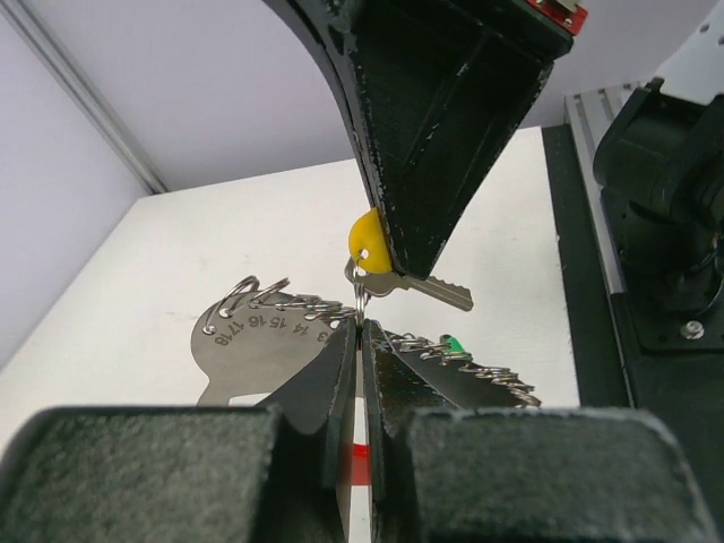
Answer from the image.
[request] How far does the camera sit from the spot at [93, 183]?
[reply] 0.725 m.
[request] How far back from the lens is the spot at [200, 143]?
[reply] 0.756 m.
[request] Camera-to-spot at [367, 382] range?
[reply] 0.093 m.
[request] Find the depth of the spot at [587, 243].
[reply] 0.429 m.
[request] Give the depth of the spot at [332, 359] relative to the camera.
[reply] 0.105 m.
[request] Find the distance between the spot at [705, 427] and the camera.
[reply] 0.289 m.
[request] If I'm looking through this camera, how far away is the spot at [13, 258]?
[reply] 0.603 m.
